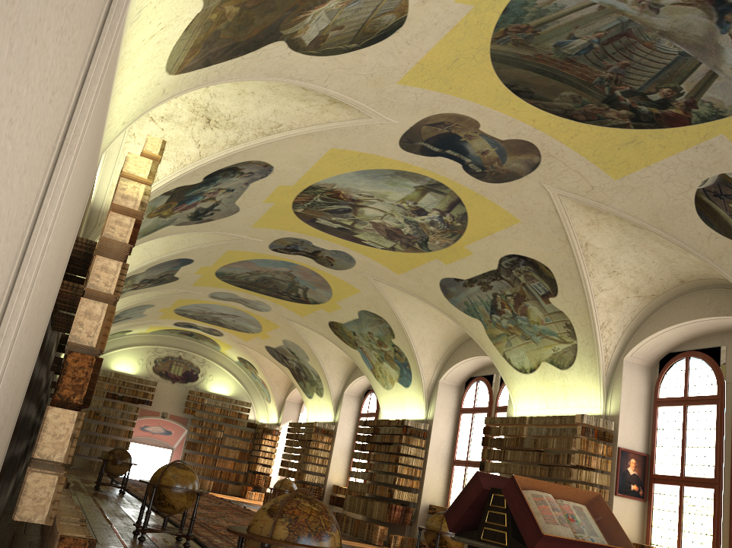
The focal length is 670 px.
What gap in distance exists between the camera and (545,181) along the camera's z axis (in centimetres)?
1218

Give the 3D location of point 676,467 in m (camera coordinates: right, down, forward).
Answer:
(6.40, 3.99, 13.82)

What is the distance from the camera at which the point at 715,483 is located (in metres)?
12.9

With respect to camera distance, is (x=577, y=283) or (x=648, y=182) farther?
(x=577, y=283)

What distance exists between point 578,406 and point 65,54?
48.1 feet

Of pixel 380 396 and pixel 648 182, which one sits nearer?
pixel 648 182

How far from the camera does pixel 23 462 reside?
1676 cm

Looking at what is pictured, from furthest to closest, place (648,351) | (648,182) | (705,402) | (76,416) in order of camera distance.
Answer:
(648,351) → (705,402) → (648,182) → (76,416)

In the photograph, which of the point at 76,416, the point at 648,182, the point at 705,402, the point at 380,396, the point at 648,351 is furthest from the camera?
the point at 380,396

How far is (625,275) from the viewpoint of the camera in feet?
45.3

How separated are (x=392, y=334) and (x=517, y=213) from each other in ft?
29.9

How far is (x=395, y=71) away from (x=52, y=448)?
6445mm

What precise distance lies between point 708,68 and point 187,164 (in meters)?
7.77

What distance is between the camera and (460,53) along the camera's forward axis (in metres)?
9.15

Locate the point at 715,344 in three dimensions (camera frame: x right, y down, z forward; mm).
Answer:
(7210, 1460, 13857)

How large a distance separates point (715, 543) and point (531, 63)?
954 centimetres

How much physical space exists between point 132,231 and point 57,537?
308cm

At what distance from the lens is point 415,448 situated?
68.6 feet

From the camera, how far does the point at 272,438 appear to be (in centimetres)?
3483

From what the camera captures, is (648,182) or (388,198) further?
(388,198)

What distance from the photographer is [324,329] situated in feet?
82.5

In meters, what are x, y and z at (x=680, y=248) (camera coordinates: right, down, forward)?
(5.65, -0.46, 12.11)

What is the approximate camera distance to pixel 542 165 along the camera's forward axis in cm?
1178
